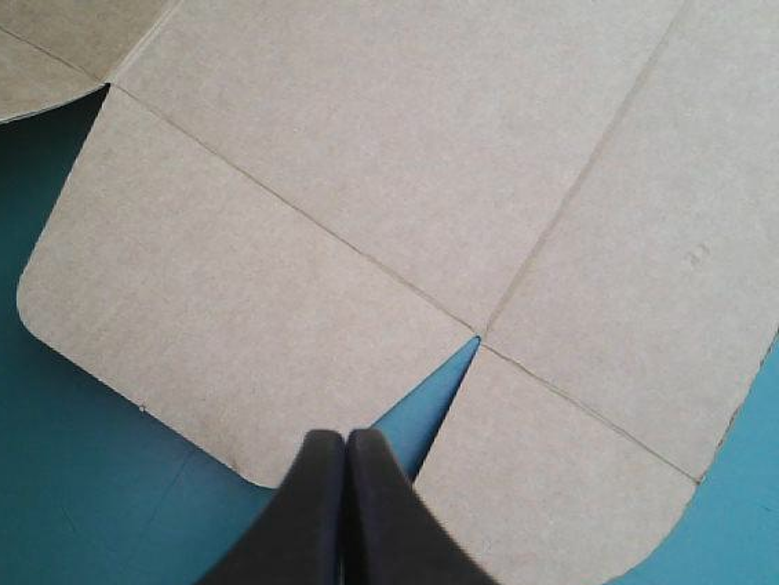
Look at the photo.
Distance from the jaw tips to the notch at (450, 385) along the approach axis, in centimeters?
approx. 12.4 cm
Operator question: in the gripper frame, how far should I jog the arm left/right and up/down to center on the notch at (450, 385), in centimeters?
4.1 cm right, 4.7 cm down
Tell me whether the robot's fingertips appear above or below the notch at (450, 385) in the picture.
below
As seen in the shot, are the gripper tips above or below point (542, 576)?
above
